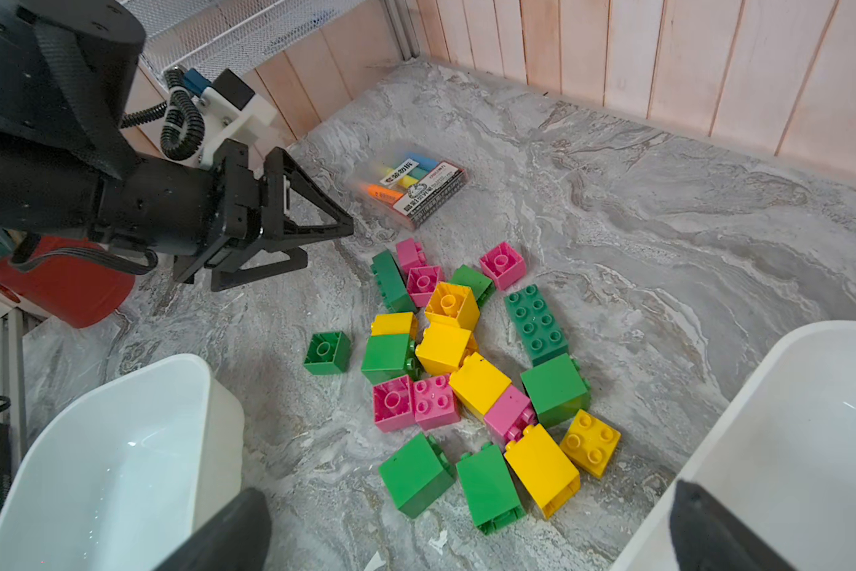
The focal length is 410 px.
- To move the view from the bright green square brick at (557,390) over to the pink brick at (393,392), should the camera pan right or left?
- left
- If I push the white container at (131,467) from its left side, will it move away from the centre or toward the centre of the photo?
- toward the centre
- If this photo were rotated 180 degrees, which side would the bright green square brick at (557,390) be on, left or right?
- left
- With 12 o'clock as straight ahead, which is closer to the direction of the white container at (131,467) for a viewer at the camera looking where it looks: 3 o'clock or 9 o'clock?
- 9 o'clock
